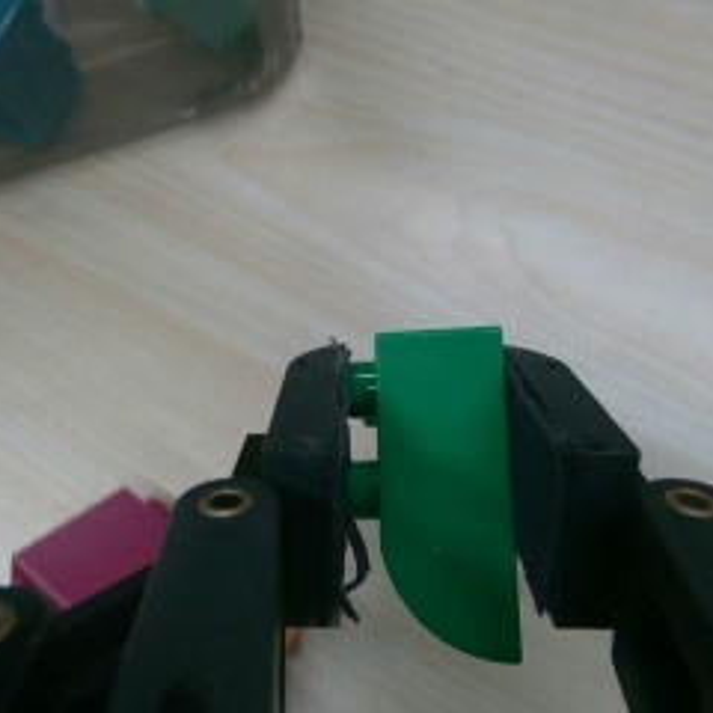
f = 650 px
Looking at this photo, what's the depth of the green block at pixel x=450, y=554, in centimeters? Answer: 9.3 cm.
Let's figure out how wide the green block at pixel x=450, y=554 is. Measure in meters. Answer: 0.018 m.
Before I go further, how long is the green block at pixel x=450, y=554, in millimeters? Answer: 46 mm.
